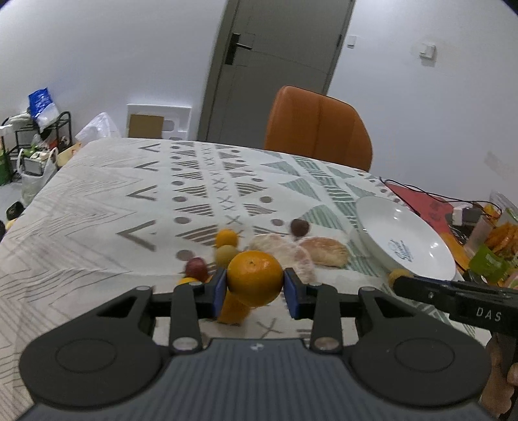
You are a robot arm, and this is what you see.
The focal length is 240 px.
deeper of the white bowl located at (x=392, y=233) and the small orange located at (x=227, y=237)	white bowl
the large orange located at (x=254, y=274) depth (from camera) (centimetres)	13.5
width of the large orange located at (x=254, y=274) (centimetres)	3.5
